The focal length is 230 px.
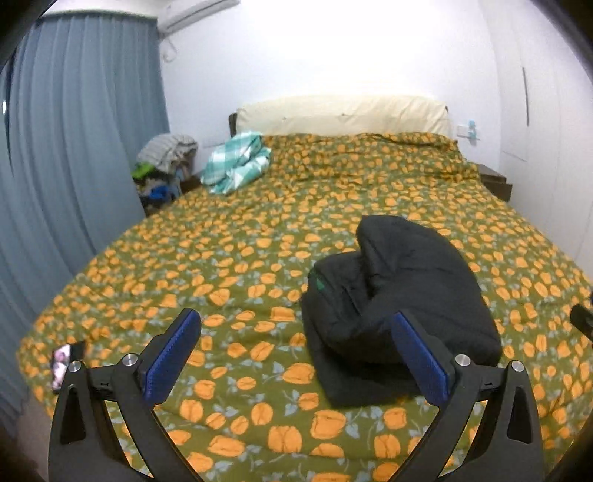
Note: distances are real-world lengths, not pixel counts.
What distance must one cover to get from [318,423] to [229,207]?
0.820 metres

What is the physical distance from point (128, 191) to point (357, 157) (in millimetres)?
1671

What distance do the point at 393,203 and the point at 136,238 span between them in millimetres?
977

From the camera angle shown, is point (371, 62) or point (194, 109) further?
point (194, 109)

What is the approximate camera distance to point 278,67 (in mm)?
1405

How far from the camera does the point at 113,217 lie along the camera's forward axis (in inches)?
51.76

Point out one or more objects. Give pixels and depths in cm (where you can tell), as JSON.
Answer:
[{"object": "cream headboard cushion", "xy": [341, 115], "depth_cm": 137.2}, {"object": "black padded jacket", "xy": [400, 297]}, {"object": "teal checked blanket", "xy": [237, 163], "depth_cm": 127.9}, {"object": "phone", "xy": [65, 362]}]

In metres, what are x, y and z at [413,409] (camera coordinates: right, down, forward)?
(0.139, 0.189, 0.188)

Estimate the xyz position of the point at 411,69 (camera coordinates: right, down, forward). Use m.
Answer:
(0.910, -1.373, 1.180)

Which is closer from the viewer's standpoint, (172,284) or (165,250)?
(172,284)

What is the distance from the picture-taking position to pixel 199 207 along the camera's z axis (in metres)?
0.921

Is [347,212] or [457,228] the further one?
[347,212]

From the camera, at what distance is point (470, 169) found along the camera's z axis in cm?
97.4

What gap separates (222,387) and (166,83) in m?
2.550

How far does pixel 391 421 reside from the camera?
0.602 feet

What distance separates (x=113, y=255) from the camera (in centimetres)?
62.2

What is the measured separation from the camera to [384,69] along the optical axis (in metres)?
1.248

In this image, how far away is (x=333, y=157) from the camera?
48.01 inches
